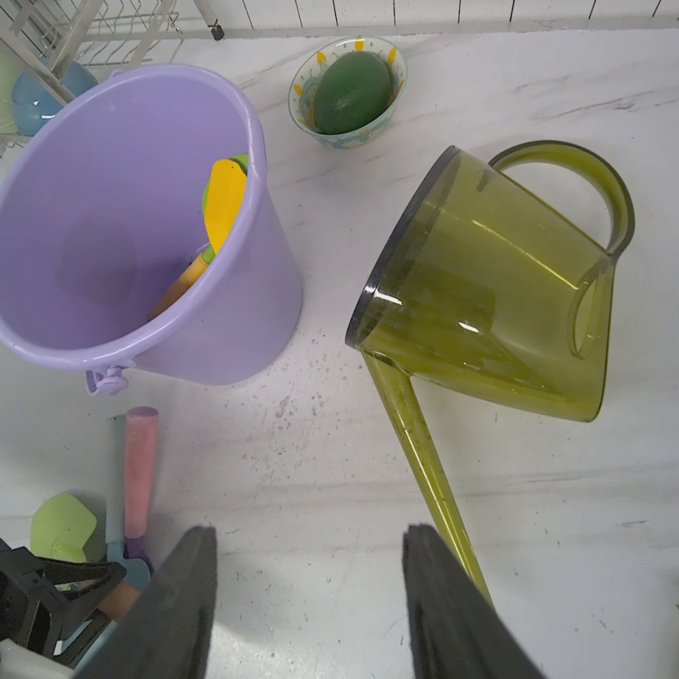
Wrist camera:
1. Of the lilac bucket at 235,340 and the pale green blade at 63,527, which do my fingertips lie closer to?
lilac bucket
2. Euclidean distance, fingertips → the watering can at 488,284, in centimeters?
21.6
